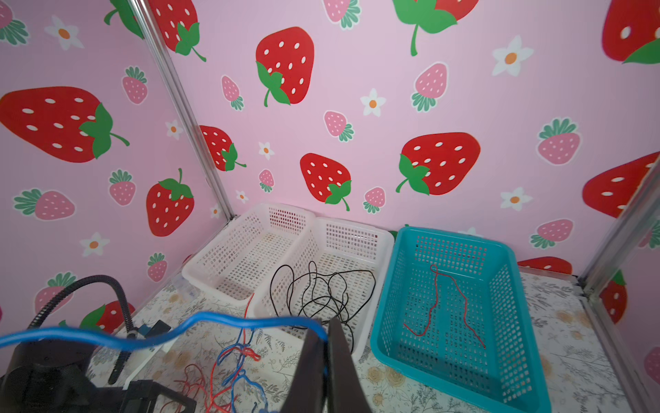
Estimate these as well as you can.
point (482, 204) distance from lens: 60.4 cm
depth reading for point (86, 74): 57.6 cm
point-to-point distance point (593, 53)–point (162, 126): 105.7 cm
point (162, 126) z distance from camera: 75.1 cm
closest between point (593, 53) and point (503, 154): point (593, 53)
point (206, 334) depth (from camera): 59.9 cm
